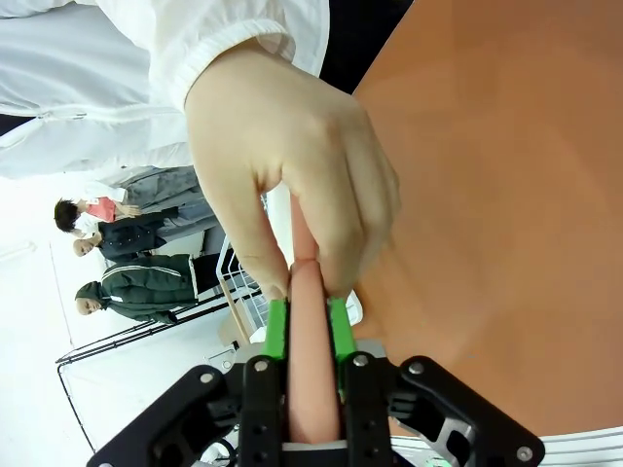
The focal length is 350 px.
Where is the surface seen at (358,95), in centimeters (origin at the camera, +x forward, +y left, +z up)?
(52.2, -7.3, 22.7)

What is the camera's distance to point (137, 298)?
7.392 ft

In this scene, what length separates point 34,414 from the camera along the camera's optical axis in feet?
10.92

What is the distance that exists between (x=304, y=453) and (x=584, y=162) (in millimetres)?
363

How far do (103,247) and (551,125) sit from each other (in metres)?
3.31

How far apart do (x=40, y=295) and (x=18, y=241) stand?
93.3 cm

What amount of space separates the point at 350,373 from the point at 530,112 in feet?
1.14

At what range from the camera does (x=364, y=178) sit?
0.599 ft

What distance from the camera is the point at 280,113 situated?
0.559ft

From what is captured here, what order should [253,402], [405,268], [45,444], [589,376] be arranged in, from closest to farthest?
[253,402] → [589,376] → [405,268] → [45,444]

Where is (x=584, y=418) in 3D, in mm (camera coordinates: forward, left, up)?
(309, -350, -230)

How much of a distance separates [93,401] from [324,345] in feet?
11.17

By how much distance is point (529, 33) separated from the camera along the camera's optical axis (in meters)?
0.27

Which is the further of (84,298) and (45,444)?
(45,444)

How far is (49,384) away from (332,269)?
546.0 centimetres

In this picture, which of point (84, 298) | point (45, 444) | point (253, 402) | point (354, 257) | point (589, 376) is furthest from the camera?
point (45, 444)

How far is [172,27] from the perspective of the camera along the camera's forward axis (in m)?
0.18

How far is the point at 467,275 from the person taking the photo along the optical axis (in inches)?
17.46

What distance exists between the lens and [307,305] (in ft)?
0.49

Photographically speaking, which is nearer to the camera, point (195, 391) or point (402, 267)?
point (195, 391)

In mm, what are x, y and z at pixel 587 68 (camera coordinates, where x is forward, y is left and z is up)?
(235, -268, 167)

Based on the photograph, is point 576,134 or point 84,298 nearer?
point 576,134

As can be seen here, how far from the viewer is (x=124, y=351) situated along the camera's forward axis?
9.321 feet
